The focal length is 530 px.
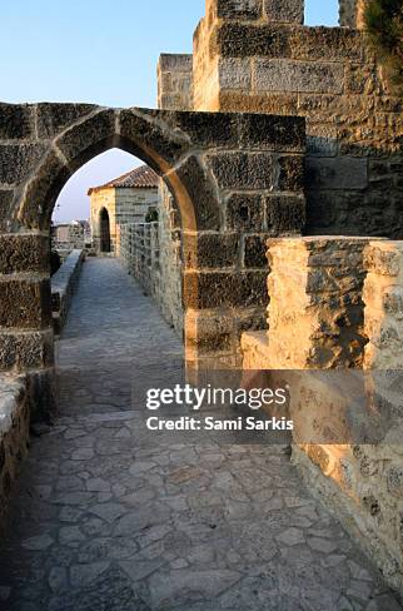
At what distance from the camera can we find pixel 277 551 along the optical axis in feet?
7.66

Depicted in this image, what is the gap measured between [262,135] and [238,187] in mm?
423

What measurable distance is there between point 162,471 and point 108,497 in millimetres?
379

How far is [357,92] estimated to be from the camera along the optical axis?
4796 millimetres

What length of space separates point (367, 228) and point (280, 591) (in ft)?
11.8

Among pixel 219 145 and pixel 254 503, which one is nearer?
pixel 254 503

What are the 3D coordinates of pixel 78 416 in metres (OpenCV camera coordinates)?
(-0.90, 0.80, 3.88)

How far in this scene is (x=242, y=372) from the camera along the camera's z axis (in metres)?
4.04

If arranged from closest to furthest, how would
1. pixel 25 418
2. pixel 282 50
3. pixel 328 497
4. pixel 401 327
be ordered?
pixel 401 327
pixel 328 497
pixel 25 418
pixel 282 50

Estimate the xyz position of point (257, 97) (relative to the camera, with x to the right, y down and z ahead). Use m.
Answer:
(0.48, -1.81, 4.54)

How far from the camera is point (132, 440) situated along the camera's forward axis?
3.49 m

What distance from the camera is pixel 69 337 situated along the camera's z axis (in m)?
6.77

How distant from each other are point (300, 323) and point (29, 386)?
6.37 feet

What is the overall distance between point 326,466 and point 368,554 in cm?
50

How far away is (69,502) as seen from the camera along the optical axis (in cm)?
274

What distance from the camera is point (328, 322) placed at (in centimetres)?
282

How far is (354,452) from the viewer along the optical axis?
94.3 inches

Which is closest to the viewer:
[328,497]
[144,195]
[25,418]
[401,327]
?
[401,327]

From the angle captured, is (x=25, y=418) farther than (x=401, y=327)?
Yes

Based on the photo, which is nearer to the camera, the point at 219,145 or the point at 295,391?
the point at 295,391

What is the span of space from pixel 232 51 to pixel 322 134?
1085 millimetres

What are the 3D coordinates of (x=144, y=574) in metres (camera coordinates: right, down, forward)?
(-0.23, 1.08, 2.19)

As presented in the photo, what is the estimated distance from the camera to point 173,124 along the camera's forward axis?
12.1 ft
